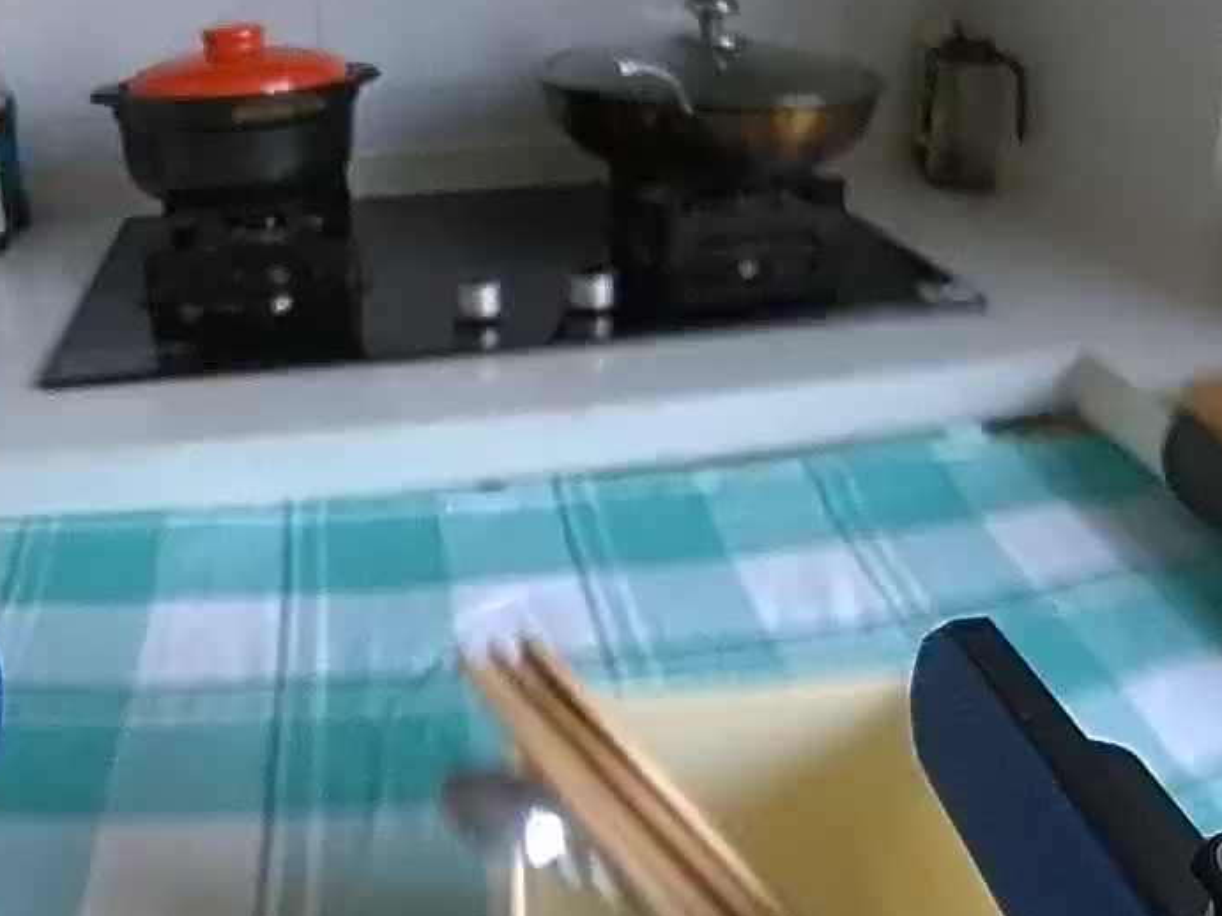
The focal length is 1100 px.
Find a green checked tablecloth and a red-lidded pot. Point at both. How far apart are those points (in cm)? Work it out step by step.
Green checked tablecloth: pixel (283, 913), depth ≈ 40.3 cm
Red-lidded pot: pixel (239, 117), depth ≈ 85.1 cm
Gap across the image ≈ 41.8 cm
Depth gap = 85.1 - 40.3 = 44.8 cm
Straight-line distance = √(gap across the image² + depth gap²) = √(41.8² + 44.8²) = 61.3 cm
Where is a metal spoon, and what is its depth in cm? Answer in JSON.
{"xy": [513, 824], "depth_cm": 30.1}
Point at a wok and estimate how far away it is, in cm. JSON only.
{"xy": [708, 108], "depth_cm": 83.1}
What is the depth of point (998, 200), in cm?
112.5
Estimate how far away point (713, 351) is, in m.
0.781
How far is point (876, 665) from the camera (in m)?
0.529
